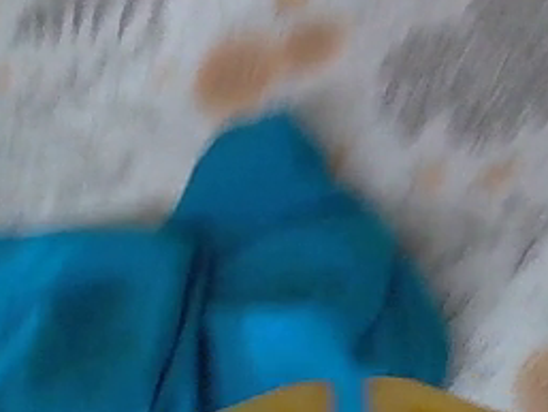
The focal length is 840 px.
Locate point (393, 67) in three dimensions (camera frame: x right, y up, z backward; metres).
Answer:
(0.056, 0.064, -0.380)

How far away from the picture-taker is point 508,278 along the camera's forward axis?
320 mm

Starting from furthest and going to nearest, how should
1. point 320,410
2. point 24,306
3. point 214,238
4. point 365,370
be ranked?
point 24,306 > point 214,238 > point 365,370 > point 320,410

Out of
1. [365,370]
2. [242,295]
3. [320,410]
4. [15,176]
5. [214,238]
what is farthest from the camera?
[15,176]

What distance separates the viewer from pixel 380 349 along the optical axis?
10.81 inches

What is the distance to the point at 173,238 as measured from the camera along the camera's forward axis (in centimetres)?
34.1

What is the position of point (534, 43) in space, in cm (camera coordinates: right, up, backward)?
(11.5, 7.1, -35.4)

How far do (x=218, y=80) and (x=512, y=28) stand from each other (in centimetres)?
14.8

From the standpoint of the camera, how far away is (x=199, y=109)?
41.7 cm

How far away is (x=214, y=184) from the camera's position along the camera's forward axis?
0.36 metres

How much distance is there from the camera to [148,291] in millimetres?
322

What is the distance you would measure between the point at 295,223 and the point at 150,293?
2.35 inches

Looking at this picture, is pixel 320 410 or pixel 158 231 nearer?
pixel 320 410

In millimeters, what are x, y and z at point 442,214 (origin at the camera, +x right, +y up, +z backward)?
(70, -3, -342)

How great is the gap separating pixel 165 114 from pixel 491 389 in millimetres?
211

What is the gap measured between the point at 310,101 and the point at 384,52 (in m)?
0.04

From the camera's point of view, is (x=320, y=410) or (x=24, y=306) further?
(x=24, y=306)

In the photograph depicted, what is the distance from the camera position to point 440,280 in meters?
0.33

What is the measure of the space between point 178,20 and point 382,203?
0.553 ft

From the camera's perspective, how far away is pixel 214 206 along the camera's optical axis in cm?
35.2

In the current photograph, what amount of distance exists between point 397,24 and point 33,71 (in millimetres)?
216

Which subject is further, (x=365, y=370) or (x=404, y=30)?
(x=404, y=30)

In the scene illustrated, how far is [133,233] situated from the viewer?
0.36 meters
